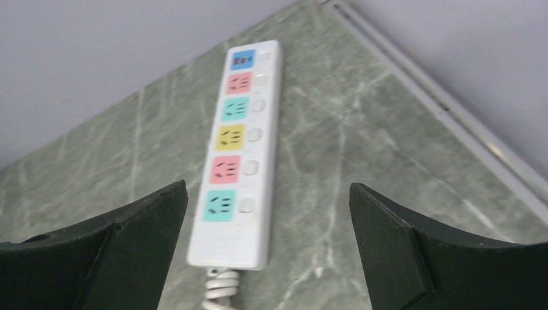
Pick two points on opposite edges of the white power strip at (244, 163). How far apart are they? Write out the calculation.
Real size ≈ 8.1 cm
Edge pixels: (206, 160), (274, 167)
Apparent size = √((274 − 206)² + (167 − 160)²) = 68 px
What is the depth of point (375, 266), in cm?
11.0
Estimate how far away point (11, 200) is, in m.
0.437
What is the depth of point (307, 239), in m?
0.290
